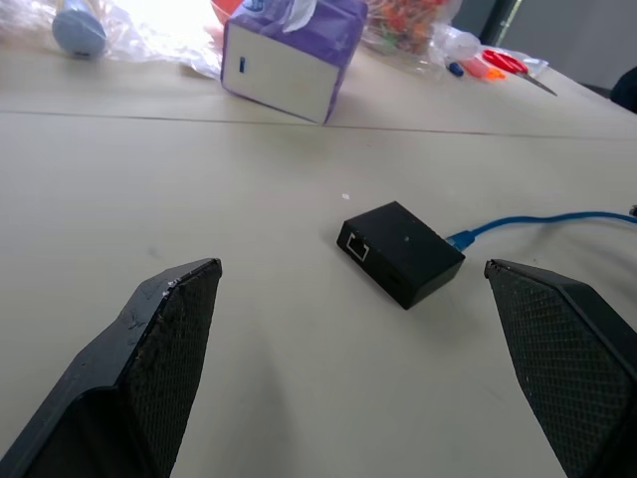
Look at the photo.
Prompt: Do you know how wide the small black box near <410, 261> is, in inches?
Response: About 2.1 in across.

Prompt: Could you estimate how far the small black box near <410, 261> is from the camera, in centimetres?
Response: About 18.7 cm from the camera.

